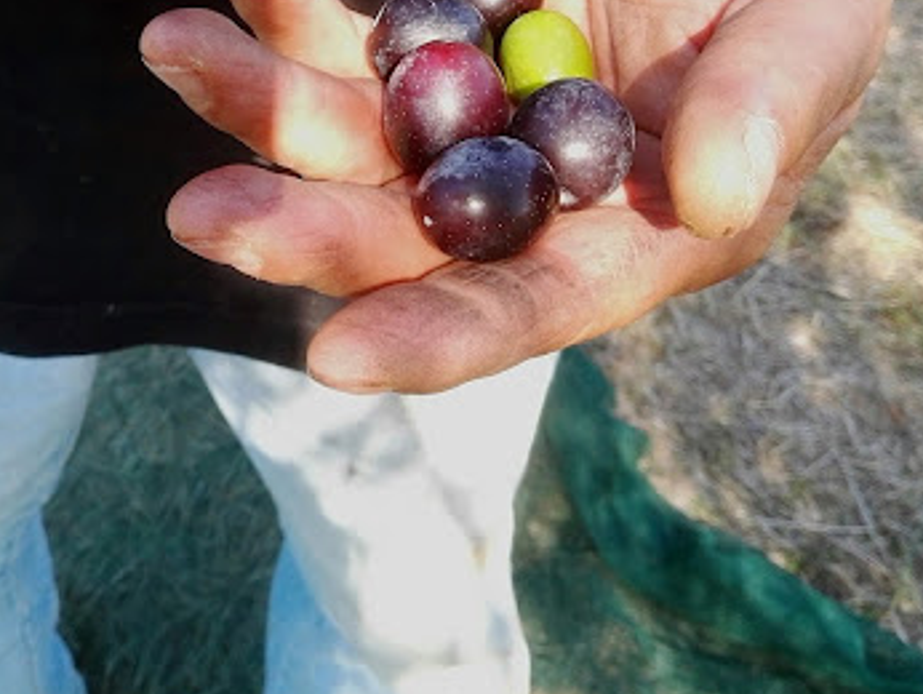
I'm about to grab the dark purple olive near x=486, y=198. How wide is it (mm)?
Approximately 23 mm.
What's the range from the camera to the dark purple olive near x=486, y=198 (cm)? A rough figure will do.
Approximately 38 cm.
